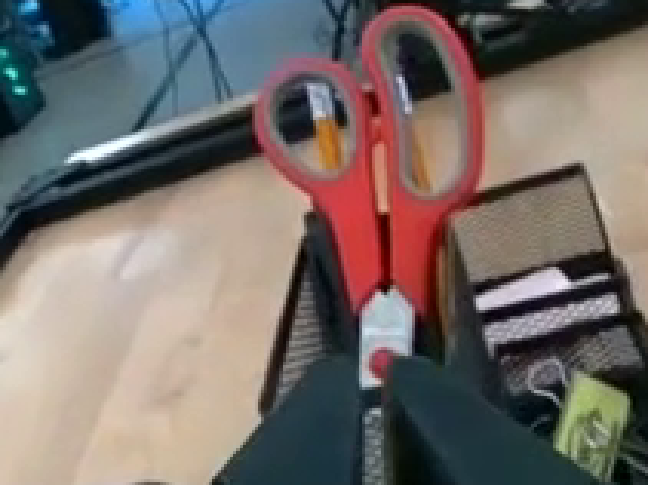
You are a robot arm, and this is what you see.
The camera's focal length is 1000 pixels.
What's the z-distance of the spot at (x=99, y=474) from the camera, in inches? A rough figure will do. approx. 18 inches
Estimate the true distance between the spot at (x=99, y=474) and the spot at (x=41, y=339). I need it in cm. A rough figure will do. approx. 18 centimeters
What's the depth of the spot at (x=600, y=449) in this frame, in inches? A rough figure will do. approx. 13 inches
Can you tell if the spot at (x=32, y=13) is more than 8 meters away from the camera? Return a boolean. false
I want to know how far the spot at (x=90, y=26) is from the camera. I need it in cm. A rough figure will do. approx. 521 centimeters
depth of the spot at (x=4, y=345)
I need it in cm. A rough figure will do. approx. 63 centimeters
